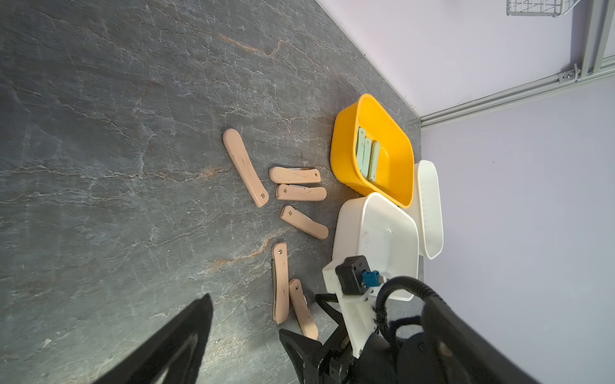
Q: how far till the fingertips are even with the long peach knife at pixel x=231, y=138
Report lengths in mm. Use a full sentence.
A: To be level with the long peach knife at pixel x=231, y=138, the gripper must still advance 201mm.
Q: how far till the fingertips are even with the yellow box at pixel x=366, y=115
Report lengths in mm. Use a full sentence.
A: To be level with the yellow box at pixel x=366, y=115, the gripper must still advance 400mm.
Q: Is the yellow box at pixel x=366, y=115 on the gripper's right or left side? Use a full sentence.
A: The side of the gripper that the yellow box at pixel x=366, y=115 is on is the right.
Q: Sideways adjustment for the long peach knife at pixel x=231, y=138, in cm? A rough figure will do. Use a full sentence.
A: The sideways correction needed to align the end effector with the long peach knife at pixel x=231, y=138 is 10cm left.
